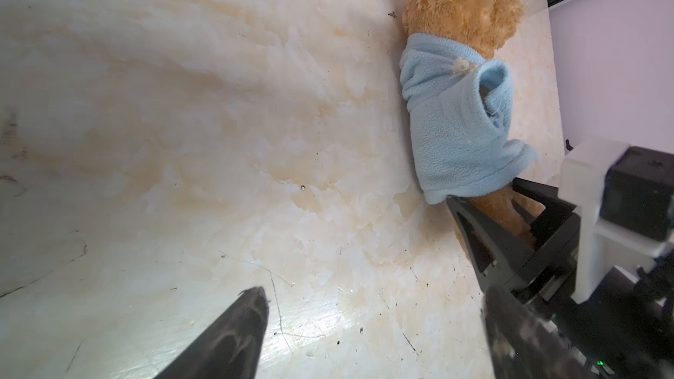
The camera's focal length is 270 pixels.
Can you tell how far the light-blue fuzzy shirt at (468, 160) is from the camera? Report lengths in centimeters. 23 centimeters
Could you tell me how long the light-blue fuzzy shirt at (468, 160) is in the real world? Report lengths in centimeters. 13 centimeters
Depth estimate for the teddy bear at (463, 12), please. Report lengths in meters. 0.26 meters
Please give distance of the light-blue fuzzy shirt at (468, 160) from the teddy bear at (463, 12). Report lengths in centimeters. 13 centimeters
